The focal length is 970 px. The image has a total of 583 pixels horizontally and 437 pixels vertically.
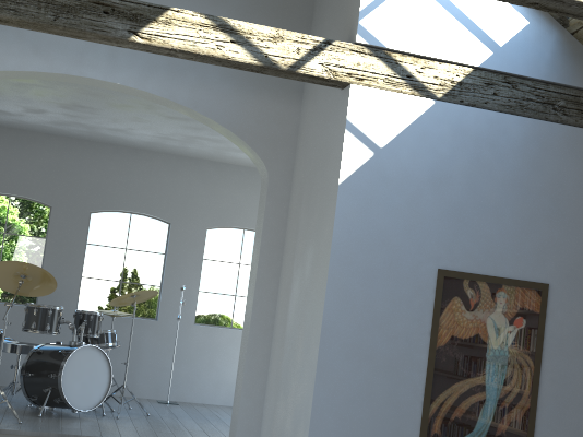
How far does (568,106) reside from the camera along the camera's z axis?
19.7 ft

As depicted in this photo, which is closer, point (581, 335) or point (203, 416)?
point (581, 335)

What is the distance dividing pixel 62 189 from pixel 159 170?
1.15 m

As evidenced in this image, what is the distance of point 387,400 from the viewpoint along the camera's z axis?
559cm

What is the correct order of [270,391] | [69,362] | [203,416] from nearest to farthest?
[270,391], [69,362], [203,416]

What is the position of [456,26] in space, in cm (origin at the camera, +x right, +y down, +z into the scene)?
(101, -116, 584)

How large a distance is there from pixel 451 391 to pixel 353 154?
1517 millimetres

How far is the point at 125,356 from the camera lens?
11582mm

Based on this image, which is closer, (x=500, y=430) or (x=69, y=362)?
(x=500, y=430)

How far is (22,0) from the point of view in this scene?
530 centimetres

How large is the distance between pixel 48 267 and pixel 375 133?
6741 mm

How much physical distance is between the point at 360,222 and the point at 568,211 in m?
1.36

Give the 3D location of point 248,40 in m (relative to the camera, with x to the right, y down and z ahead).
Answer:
(-0.24, -1.01, 5.56)

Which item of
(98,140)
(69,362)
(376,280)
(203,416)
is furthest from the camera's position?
(98,140)

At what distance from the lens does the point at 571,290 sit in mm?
5906

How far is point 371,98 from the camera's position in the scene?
5.69m

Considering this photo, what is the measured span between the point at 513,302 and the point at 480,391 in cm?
58

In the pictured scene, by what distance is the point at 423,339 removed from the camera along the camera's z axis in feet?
18.6

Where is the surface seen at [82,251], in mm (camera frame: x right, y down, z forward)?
(-2445, 393, 11558)

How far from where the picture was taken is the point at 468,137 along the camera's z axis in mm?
5815

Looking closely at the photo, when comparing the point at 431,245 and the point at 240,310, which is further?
the point at 240,310

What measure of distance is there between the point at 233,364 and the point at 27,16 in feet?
23.6

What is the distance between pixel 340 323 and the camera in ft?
18.2
